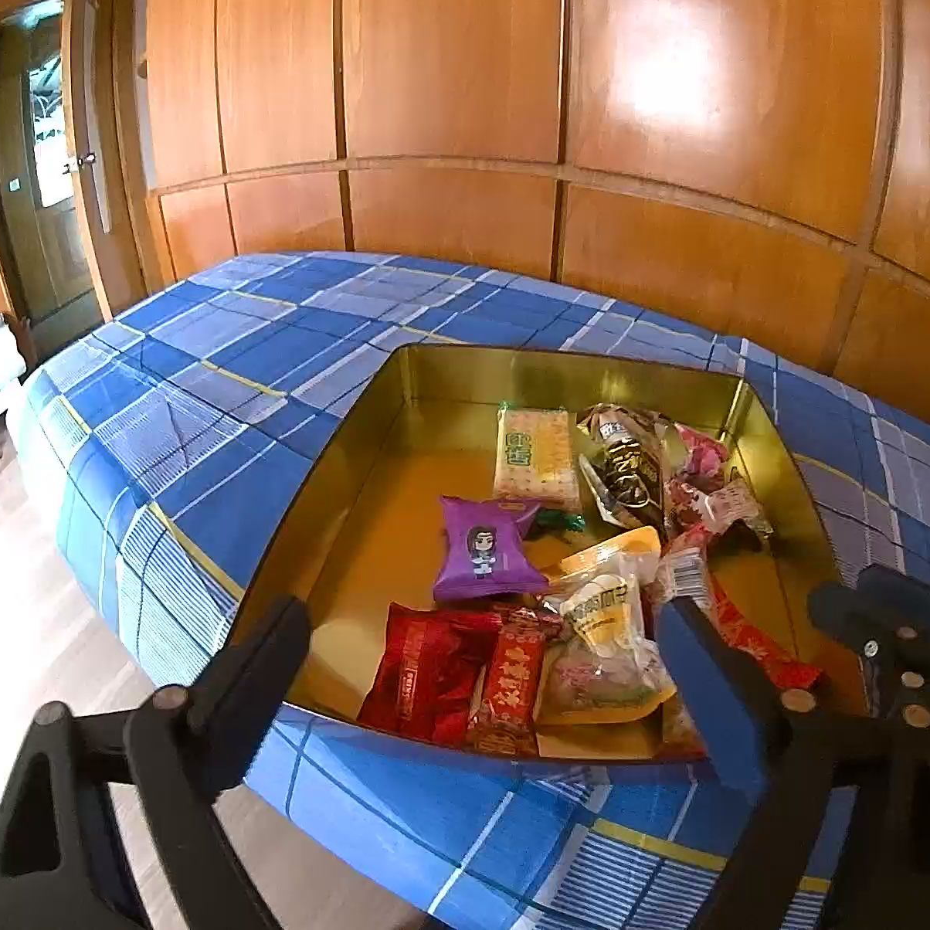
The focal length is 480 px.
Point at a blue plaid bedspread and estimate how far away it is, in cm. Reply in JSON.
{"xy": [170, 436], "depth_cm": 34.9}
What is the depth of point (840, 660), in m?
0.160
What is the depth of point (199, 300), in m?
0.604
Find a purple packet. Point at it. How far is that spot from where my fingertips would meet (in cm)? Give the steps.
Where the fingertips would meet: pixel (481, 587), depth ≈ 13.1 cm
Purple packet: pixel (483, 561), depth ≈ 22.6 cm
Forward = object depth − fingertip depth = 22.6 − 13.1 = 9.5 cm
Right of the fingertips ≈ 0.1 cm
Down from the fingertips ≈ 1.2 cm
Straight-line distance = √(forward² + right² + down²) = √(9.5² + 0.1² + 1.2²) = 9.6 cm
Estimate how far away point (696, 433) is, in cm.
30.0
